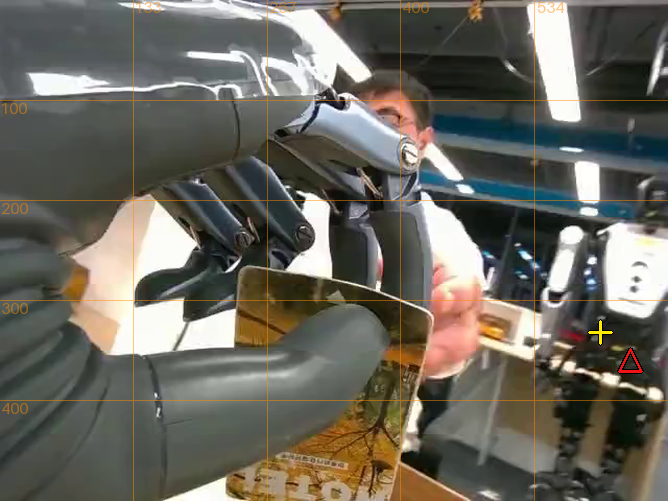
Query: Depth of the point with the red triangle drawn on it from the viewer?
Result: approx. 1.51 m
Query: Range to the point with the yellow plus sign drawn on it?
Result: approx. 1.56 m
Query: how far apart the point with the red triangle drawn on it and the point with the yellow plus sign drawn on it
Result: approx. 0.14 m
